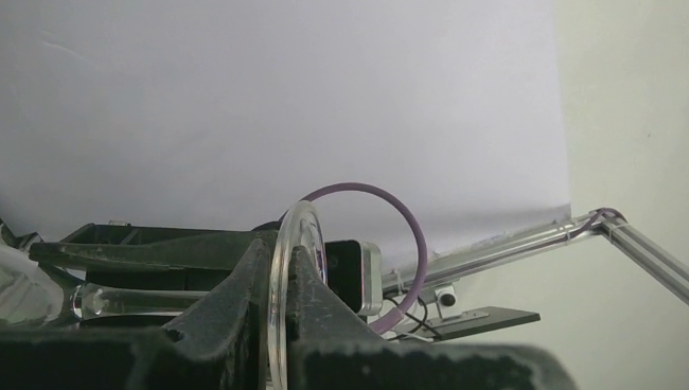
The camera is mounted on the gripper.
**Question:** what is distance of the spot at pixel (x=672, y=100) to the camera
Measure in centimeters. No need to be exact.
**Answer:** Close to 94 centimeters.

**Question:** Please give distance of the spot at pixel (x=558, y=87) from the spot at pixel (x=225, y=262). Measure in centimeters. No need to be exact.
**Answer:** Around 68 centimeters.

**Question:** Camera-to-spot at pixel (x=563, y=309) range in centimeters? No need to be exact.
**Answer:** I'd say 106 centimeters.

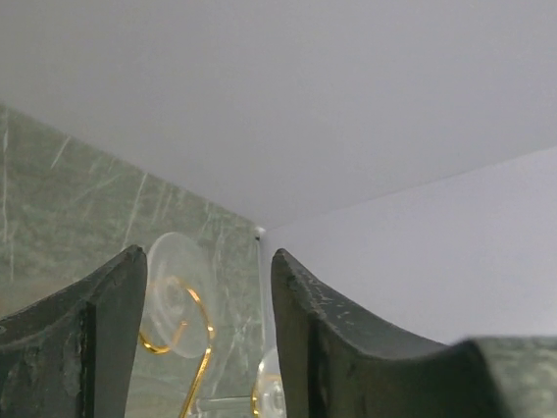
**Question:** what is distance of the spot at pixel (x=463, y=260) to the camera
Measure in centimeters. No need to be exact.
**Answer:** Close to 77 centimeters.

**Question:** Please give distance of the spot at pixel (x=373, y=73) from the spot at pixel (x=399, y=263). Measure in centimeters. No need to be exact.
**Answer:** Around 40 centimeters.

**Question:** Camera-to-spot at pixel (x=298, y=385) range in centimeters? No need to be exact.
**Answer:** I'd say 9 centimeters.

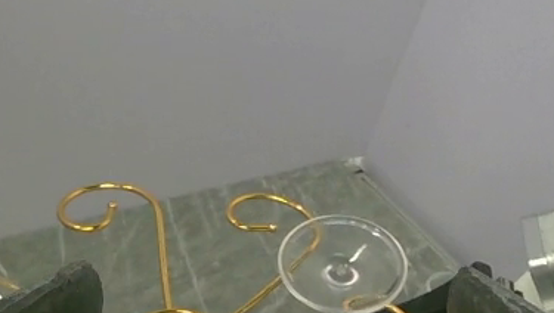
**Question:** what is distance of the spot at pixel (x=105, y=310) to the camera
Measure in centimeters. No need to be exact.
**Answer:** Close to 71 centimeters.

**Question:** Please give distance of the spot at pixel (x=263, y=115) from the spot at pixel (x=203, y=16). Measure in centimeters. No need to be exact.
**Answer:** Around 20 centimeters.

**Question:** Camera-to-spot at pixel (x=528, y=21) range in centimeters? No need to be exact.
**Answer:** I'd say 83 centimeters.

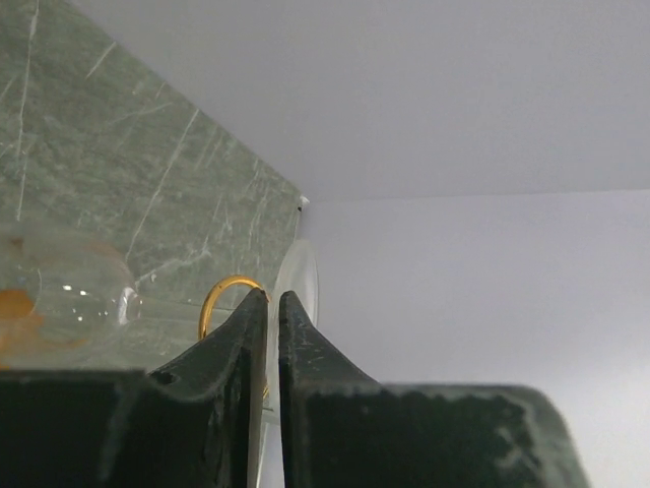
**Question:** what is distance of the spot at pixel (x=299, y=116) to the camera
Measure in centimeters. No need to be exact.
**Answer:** Close to 63 centimeters.

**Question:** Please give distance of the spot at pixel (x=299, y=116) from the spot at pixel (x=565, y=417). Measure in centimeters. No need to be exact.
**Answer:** Around 59 centimeters.

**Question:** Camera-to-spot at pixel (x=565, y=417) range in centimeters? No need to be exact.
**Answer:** I'd say 67 centimeters.

